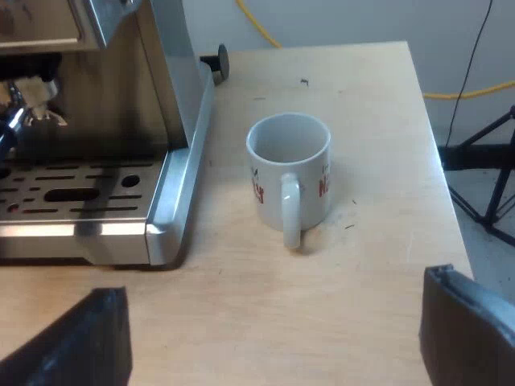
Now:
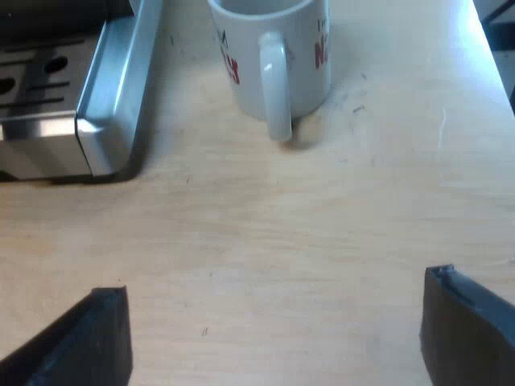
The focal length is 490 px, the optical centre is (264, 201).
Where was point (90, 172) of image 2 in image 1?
[149, 262]
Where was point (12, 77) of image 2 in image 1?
[97, 188]
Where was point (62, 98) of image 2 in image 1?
[136, 207]
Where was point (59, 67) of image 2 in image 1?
[134, 184]
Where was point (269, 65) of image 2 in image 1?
[288, 196]
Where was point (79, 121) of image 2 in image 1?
[148, 225]
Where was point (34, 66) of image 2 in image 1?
[114, 180]
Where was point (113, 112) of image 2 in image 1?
[172, 220]
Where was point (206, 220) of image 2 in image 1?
[233, 304]
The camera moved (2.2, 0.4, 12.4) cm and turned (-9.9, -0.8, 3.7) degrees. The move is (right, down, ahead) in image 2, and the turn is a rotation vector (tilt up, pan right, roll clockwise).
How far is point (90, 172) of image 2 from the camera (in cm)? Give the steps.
Match in image 1: (149, 262)
Lens distortion: small
Without the rotation = (149, 262) rotated by (9.9, 0.8, -3.7) degrees = (158, 184)
Parallax in x = 158 - 90 = 68 px
Pixels from centre = 158 - 264 = -106 px
Depth = (focal length · move right - pixels from centre · move ahead) / parallax = (490 · 2.2 - (-106) · 12.4) / 68 = (1078 - (-1314.4)) / 68 = 2392.4 / 68 = 35.2 cm
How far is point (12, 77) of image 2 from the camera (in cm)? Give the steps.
Match in image 1: (97, 188)
Lens distortion: small
Without the rotation = (97, 188) rotated by (9.9, 0.8, -3.7) degrees = (98, 113)
Parallax in x = 98 - 12 = 86 px
Pixels from centre = 98 - 264 = -166 px
Depth = (focal length · move right - pixels from centre · move ahead) / parallax = (490 · 2.2 - (-166) · 12.4) / 86 = (1078 - (-2058.4)) / 86 = 3136.4 / 86 = 36.5 cm
